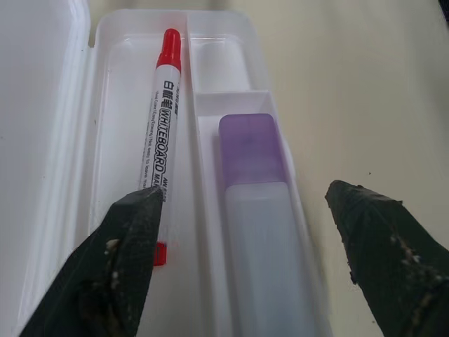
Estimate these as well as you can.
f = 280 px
est. distance the red marker seen at (163,121) to the lid seen at (251,157): 46 mm.
the lid seen at (251,157) measured width: 26 mm.
the lid seen at (251,157) camera range: 122 mm.
the red marker distance to camera: 132 mm.
